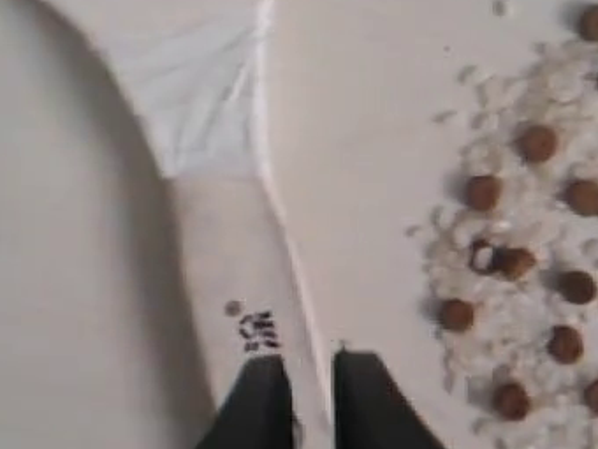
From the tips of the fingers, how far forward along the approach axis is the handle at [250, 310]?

6.6 cm

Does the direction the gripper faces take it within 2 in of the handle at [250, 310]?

yes

